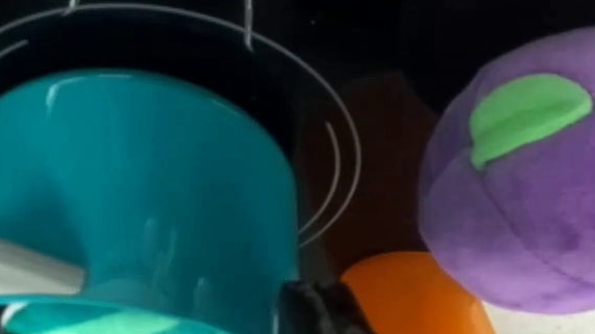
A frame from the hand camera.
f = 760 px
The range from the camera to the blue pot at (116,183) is 179 millimetres.
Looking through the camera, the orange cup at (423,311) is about 268 millimetres away.
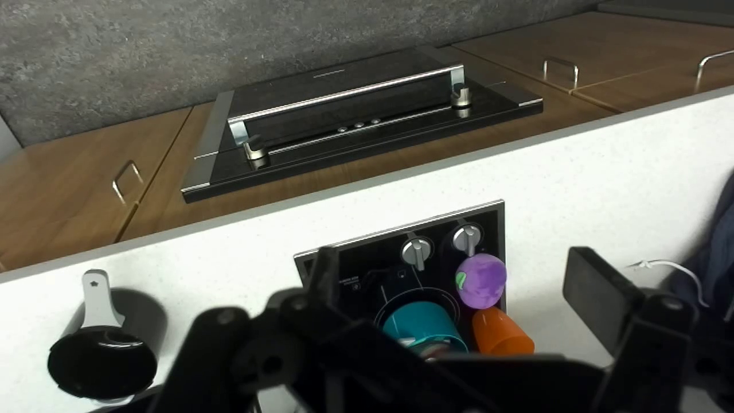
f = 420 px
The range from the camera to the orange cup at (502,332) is 608 millimetres.
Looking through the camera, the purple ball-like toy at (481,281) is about 567 millimetres away.
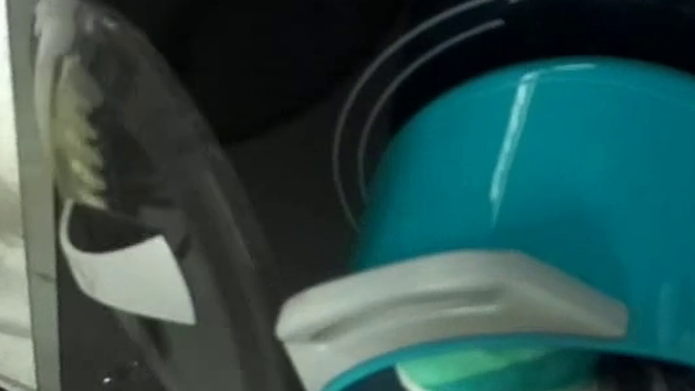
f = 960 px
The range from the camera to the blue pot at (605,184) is 171 millimetres.
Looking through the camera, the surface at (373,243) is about 197 millimetres away.
